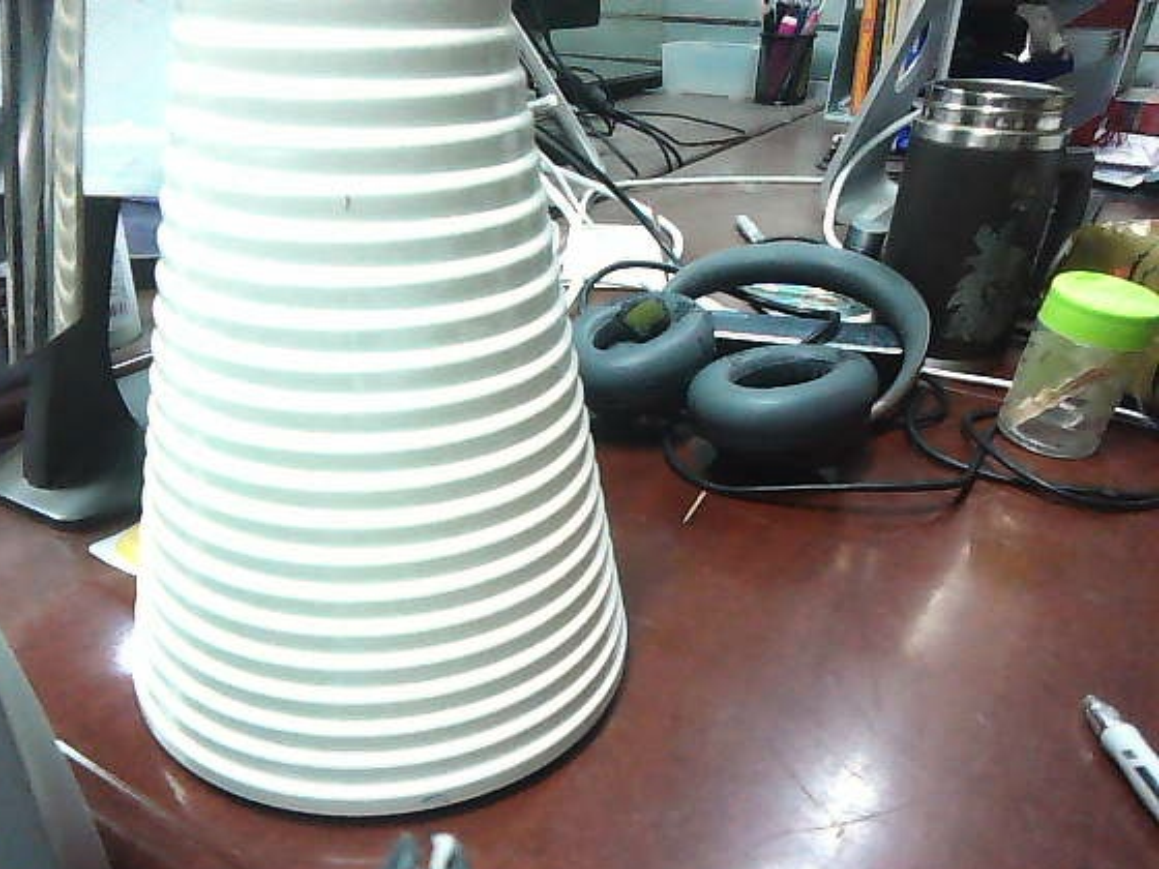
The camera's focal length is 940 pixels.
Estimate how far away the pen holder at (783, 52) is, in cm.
143.9
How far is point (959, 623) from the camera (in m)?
0.347
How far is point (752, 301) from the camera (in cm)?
58.5
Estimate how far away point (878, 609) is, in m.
0.354
